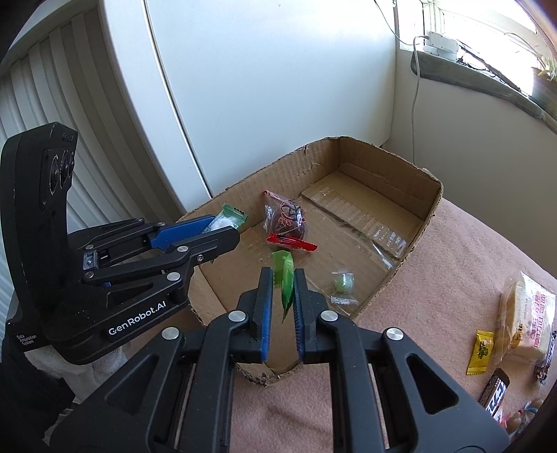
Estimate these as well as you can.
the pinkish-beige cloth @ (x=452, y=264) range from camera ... 18.2 cm
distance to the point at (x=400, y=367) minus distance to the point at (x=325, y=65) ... -24.1 cm
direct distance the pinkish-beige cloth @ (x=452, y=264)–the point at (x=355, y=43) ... 42.3 cm
